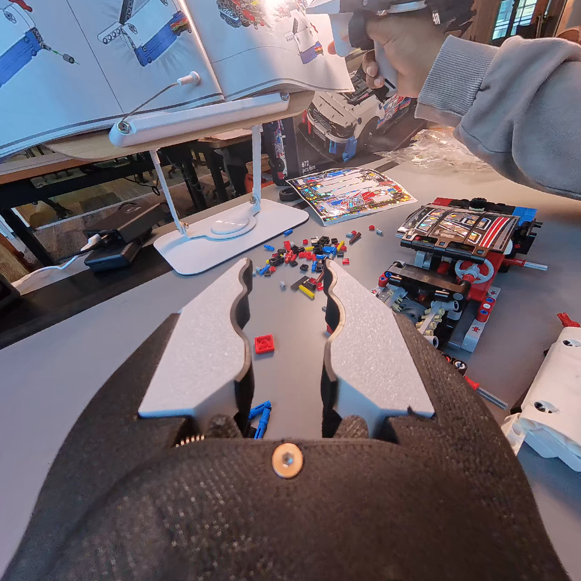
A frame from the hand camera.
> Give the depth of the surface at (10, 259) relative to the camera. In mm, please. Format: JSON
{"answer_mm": 1797}
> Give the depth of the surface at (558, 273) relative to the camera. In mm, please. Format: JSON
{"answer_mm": 242}
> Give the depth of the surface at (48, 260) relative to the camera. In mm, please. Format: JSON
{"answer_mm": 1556}
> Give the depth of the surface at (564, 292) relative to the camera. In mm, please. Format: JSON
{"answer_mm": 223}
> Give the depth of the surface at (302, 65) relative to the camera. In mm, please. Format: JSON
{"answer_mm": 330}
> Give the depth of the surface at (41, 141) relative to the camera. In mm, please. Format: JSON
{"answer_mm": 229}
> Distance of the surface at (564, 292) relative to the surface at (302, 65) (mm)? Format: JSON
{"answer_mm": 387}
